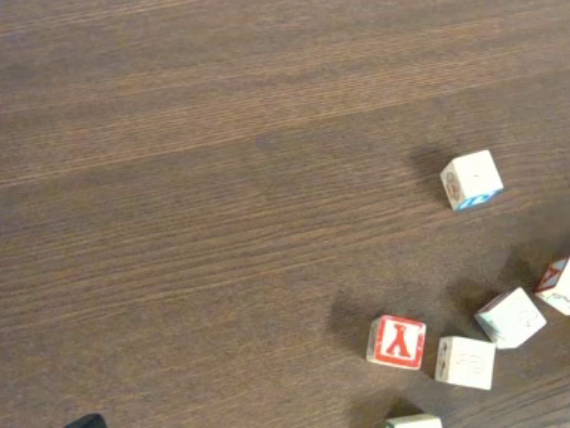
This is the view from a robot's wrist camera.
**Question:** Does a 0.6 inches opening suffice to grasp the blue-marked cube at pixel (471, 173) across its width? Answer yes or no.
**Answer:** No.

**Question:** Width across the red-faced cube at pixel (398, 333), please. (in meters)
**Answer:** 0.034

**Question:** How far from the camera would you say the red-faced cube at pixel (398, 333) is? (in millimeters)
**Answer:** 313

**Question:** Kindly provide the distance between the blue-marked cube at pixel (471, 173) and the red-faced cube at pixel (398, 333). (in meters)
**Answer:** 0.127

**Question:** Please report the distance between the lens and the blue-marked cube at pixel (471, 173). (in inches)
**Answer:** 13.6

